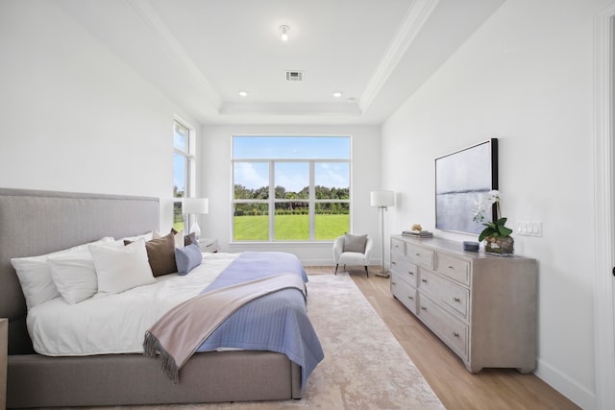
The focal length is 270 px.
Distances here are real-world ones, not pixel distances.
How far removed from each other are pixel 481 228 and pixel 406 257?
94 centimetres

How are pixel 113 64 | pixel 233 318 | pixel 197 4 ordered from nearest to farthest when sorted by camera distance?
pixel 233 318 < pixel 197 4 < pixel 113 64

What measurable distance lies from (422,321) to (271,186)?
3834 millimetres

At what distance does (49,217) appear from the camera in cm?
204

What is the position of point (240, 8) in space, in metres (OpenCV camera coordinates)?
(-0.62, -1.83, 2.51)

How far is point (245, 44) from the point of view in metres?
3.10

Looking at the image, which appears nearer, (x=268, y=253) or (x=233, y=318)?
(x=233, y=318)

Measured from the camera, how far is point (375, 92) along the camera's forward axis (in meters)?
4.09

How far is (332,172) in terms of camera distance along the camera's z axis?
577 centimetres

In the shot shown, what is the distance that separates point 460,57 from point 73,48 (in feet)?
12.2

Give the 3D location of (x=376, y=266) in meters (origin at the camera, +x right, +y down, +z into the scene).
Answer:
(1.39, 1.25, 5.48)

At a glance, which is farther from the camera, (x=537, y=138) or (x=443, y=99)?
(x=443, y=99)

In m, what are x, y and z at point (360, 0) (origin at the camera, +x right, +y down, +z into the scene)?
(0.48, -1.83, 2.42)

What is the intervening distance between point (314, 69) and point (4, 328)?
376 cm

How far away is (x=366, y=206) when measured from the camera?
222 inches

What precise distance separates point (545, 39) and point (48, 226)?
3.84m

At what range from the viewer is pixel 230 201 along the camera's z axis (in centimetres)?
555

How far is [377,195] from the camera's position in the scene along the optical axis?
4676 mm

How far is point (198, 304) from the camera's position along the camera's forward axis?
179 cm

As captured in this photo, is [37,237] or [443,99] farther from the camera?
[443,99]

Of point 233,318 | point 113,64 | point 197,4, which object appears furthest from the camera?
point 113,64

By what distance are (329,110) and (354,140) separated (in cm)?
99

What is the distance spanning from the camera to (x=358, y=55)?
3.34 metres
